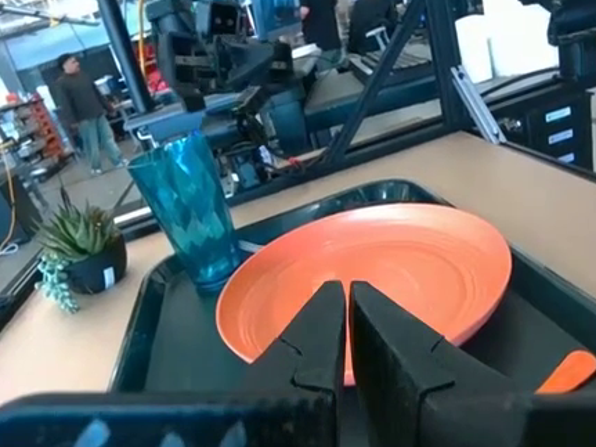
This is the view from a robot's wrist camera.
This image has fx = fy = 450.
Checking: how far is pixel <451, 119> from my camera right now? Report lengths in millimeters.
About 832 mm.
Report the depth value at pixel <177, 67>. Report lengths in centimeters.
Close to 53.3 cm.
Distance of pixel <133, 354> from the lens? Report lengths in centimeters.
43.6 cm or so.
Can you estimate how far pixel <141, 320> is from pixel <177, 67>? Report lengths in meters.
approx 0.296 m
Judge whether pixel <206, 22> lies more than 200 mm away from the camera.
yes
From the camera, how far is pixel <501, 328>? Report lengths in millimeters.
About 339 mm.
